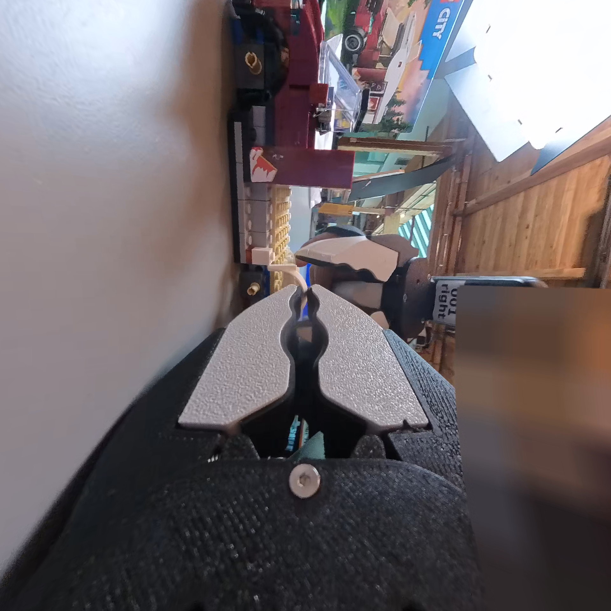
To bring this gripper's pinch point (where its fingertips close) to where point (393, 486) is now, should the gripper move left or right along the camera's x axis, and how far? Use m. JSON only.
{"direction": "right", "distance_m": 0.017}

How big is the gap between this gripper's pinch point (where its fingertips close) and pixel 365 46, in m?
0.564

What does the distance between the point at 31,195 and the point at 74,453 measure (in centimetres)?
5.2

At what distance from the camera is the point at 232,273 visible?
139 millimetres

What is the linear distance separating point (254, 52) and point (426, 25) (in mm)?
522

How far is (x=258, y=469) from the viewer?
51 millimetres

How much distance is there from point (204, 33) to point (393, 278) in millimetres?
185

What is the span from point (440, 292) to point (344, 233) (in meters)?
0.110

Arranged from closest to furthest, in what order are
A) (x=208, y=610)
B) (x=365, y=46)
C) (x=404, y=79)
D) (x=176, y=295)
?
(x=208, y=610) < (x=176, y=295) < (x=365, y=46) < (x=404, y=79)

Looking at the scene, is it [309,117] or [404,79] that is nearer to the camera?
[309,117]

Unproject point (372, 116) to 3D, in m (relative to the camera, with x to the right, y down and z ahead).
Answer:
(0.152, -0.427, 0.580)

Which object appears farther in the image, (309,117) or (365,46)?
(365,46)

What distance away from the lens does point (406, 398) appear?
70mm

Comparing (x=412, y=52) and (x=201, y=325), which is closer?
(x=201, y=325)

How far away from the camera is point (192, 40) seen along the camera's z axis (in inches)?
3.26

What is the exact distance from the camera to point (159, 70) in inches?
2.72

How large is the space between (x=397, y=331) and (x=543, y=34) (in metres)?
0.648

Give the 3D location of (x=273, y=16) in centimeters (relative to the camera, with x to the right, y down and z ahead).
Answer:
(-1.3, -11.9, 10.5)

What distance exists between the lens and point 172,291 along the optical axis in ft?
0.280

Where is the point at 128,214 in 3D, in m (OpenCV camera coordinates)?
(-0.044, -0.023, 0.064)

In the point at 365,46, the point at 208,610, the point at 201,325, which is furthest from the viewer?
the point at 365,46

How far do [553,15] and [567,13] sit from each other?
0.072 feet

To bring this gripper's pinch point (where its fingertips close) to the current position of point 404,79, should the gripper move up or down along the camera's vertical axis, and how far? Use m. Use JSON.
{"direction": "up", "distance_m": 0.436}

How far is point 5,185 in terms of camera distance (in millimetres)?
39

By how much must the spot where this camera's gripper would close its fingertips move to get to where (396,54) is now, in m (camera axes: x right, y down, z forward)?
(0.165, -0.448, 0.322)

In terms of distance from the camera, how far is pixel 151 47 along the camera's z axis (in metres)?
0.066

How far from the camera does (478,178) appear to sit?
184.50 inches
